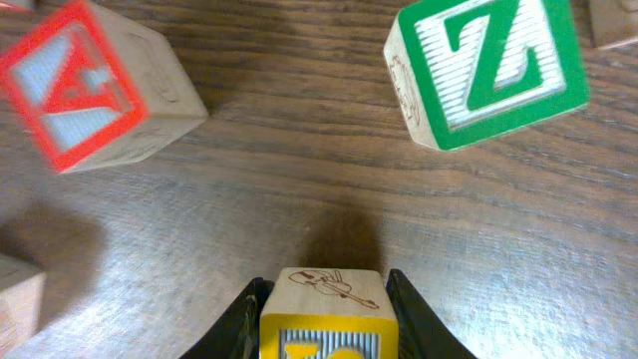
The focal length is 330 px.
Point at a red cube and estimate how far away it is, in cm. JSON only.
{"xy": [90, 85], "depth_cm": 7.6}
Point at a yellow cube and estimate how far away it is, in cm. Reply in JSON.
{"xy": [321, 292], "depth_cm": 8.2}
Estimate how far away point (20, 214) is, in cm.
12.0
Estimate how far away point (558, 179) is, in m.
0.097
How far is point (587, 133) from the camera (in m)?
0.094
